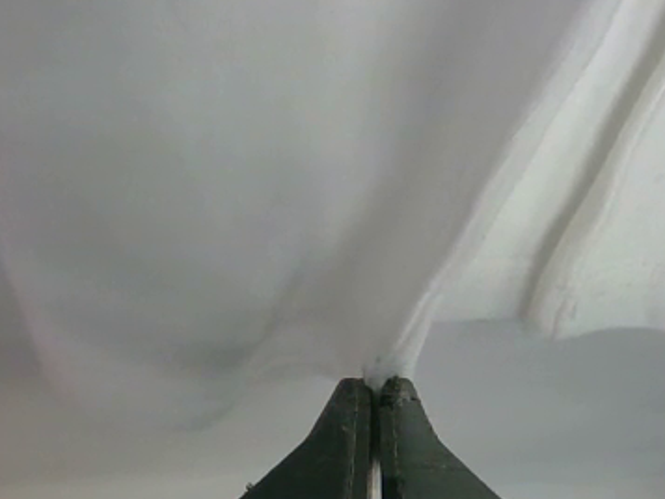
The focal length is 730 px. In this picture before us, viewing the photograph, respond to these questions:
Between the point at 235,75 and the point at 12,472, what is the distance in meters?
0.132

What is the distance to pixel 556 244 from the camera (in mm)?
165

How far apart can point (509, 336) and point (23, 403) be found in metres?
0.123

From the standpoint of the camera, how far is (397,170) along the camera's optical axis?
14.5 cm

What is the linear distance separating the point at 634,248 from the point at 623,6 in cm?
6.1

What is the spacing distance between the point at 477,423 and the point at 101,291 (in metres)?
0.121

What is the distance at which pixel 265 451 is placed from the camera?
208 millimetres

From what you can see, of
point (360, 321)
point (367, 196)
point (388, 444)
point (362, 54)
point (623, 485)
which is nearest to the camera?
point (388, 444)

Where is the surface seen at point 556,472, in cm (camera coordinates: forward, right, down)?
(25.0, 8.0, 7.9)

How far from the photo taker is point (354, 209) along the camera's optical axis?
5.89 inches

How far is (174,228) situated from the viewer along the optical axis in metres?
0.146

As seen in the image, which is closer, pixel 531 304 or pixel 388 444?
pixel 388 444

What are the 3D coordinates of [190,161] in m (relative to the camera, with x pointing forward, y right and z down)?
(0.136, -0.026, -0.016)

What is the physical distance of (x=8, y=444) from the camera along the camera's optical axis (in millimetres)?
185

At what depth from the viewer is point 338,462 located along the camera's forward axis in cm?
9.5

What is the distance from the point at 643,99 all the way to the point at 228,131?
80 millimetres

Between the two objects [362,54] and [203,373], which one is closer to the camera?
[362,54]

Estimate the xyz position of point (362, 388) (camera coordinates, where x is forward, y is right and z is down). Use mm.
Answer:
(134, 6, 26)

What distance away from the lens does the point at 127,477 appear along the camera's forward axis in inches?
8.06

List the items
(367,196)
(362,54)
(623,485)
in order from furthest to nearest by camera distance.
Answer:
1. (623,485)
2. (367,196)
3. (362,54)

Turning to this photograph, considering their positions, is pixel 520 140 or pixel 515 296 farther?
pixel 515 296

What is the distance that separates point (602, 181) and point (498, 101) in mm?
34

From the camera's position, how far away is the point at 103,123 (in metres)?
0.128
